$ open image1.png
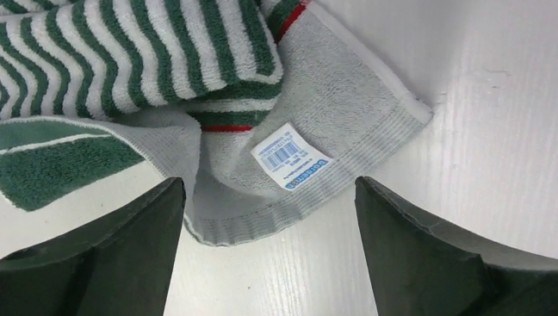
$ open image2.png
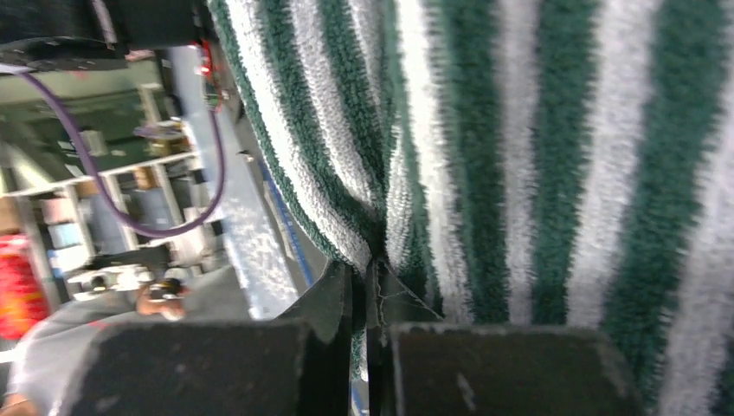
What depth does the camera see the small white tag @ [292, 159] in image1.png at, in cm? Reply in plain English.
The small white tag @ [292, 159] in image1.png sits about 21.8 cm away.
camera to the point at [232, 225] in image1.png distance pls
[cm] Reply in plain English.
Roughly 23.8 cm.
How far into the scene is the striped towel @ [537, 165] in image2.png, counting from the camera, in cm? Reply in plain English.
Roughly 7.9 cm.
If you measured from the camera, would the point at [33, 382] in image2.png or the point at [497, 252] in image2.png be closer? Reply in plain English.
The closer one is the point at [497, 252] in image2.png.
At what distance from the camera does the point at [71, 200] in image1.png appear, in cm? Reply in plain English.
28.9 cm or so.
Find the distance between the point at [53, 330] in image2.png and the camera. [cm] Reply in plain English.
About 78.5 cm from the camera.
